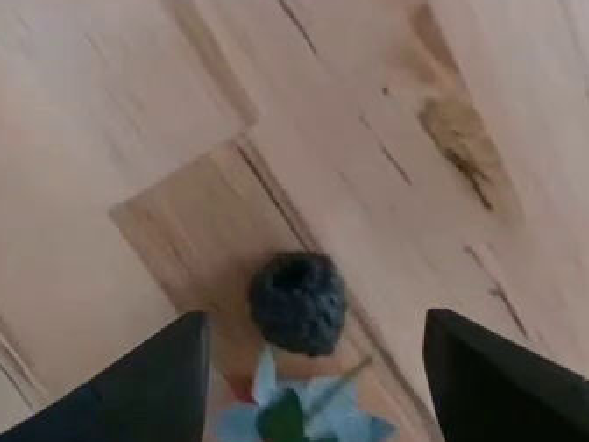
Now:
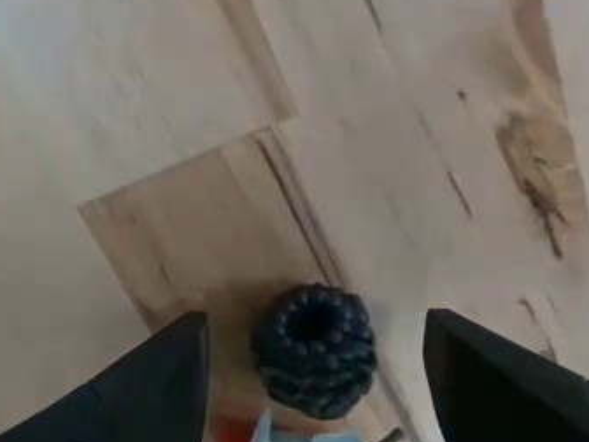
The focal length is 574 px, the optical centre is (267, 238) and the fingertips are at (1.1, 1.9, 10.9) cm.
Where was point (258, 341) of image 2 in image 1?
[254, 297]
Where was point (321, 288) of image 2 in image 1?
[300, 253]
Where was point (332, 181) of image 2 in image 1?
[296, 167]
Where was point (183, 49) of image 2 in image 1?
[171, 84]
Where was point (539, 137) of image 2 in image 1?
[451, 114]
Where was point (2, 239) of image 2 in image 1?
[54, 243]
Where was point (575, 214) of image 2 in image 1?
[495, 173]
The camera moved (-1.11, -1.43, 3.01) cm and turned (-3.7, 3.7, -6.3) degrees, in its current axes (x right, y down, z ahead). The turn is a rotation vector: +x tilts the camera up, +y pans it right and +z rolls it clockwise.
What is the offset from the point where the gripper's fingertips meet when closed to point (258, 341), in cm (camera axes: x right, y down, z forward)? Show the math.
Same point in image 1: (254, 297)
Lens distortion: small
Without the rotation = (254, 297) rotated by (3.7, -3.7, 6.3) degrees = (213, 256)
Shift in y = 256 - 341 = -85 px
Pixels from centre = 256 - 238 = 18 px
Depth = (focal length * move down - pixels from centre * move ahead) / shift = (574 * (-1.43) - 18 * 3.01) / (-85) = (-820.82 - 54.18) / (-85) = -875 / (-85) = 10.3 cm
Right of the camera = (x - centre x) * depth / focal length = (258 - 267) * 10.3 / 574 = -0.2 cm
Down from the camera = (y - centre y) * depth / focal length = (341 - 238) * 10.3 / 574 = 1.8 cm
From the fingertips = (right, down, depth) - fingertips = (-0.2, 1.8, 10.3) - (1.1, 1.9, 10.9) = (-1.3, -0.1, -0.6) cm
Between the fingers? yes
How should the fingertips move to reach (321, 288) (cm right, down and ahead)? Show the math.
Same point in image 1: (300, 253)
Lens distortion: small
Without the rotation = (300, 253) rotated by (3.7, -3.7, 6.3) degrees = (263, 217)
Shift in y = 217 - 288 = -71 px
Pixels from centre = 217 - 238 = -21 px
Depth = (focal length * move down - pixels from centre * move ahead) / shift = (574 * (-1.43) - (-21) * 3.01) / (-71) = (-820.82 - (-63.21)) / (-71) = -757.61 / (-71) = 10.7 cm
Right of the camera = (x - centre x) * depth / focal length = (321 - 267) * 10.7 / 574 = 1.0 cm
Down from the camera = (y - centre y) * depth / focal length = (288 - 238) * 10.7 / 574 = 0.9 cm
From the fingertips = (right, down, depth) - fingertips = (1.0, 0.9, 10.7) - (1.1, 1.9, 10.9) = (-0.1, -1.0, -0.2) cm
Between the fingers? yes
